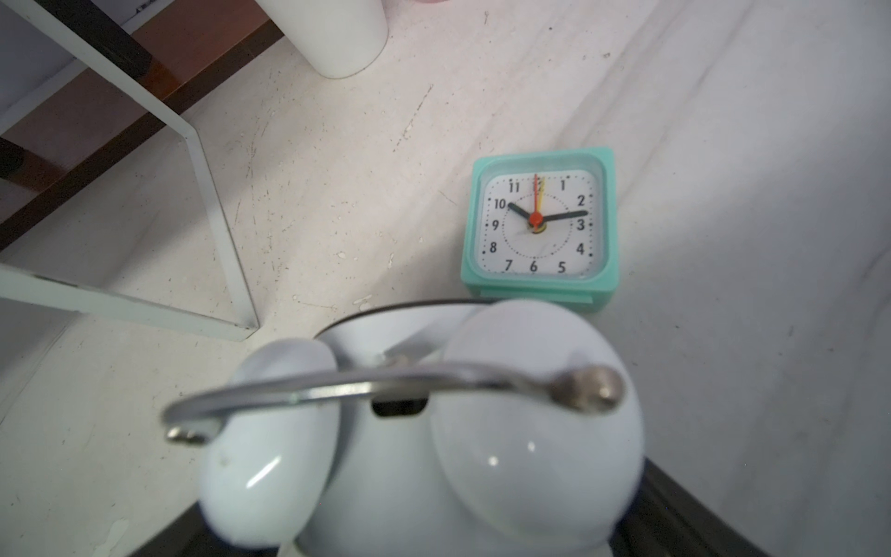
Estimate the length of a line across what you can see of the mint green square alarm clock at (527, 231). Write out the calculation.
Real size: about 6.0 cm
Edges: (465, 234), (616, 228)
Size in the image = sqrt((616 - 465)^2 + (234 - 228)^2) = 151 px
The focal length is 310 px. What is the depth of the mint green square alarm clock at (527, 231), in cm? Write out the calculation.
Distance from the camera = focal length * real size / size in the image = 310 * 6.0 / 151 = 12.3 cm
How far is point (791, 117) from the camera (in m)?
0.145
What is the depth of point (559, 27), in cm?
20.1
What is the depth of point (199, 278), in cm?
21.5
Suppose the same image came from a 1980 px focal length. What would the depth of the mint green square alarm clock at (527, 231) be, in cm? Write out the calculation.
Distance from the camera = focal length * real size / size in the image = 1980 * 6.0 / 151 = 78.7 cm
